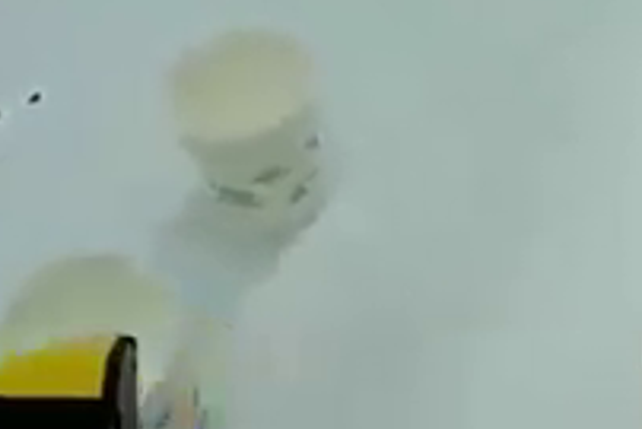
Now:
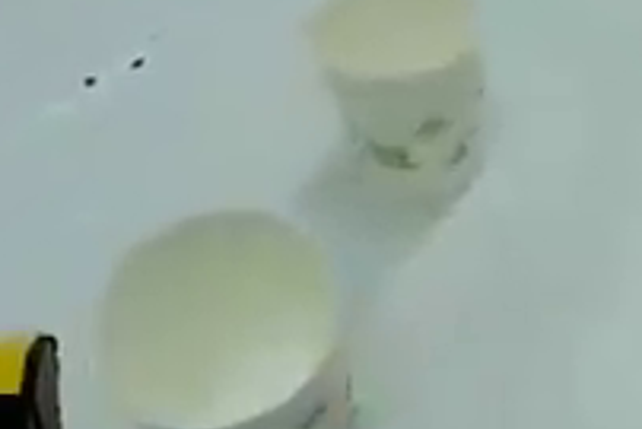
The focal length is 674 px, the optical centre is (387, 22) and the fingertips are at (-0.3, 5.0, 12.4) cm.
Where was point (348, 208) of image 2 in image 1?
[205, 241]
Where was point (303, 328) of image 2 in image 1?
[154, 356]
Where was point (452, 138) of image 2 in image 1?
[292, 182]
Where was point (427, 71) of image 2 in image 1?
[259, 132]
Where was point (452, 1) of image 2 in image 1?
[292, 60]
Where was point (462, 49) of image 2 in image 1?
[291, 110]
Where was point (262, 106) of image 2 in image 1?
[139, 143]
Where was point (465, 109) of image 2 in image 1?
[301, 158]
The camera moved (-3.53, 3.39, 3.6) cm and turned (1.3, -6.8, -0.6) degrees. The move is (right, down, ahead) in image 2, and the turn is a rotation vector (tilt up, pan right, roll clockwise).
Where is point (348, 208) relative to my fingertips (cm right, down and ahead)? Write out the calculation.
In image 1: (205, 241)
Lens distortion: too large to triangulate
Depth by eye ≈ 29.6 cm
Right of the camera ≈ -1.8 cm
Down from the camera ≈ 8.4 cm
Offset = (right, down, depth) - fingertips = (-1.8, 8.4, 29.6) - (-0.3, 5.0, 12.4) = (-1.5, 3.4, 17.2) cm
If I closed now, would that point be between the fingertips? no
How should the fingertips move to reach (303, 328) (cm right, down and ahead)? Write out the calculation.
In image 1: (154, 356)
Lens distortion: too large to triangulate
Depth by eye ≈ 16.0 cm
Right of the camera ≈ -2.1 cm
Down from the camera ≈ 7.9 cm
Offset = (right, down, depth) - fingertips = (-2.1, 7.9, 16.0) - (-0.3, 5.0, 12.4) = (-1.8, 2.9, 3.6) cm
If I closed now, would that point be between the fingertips? no
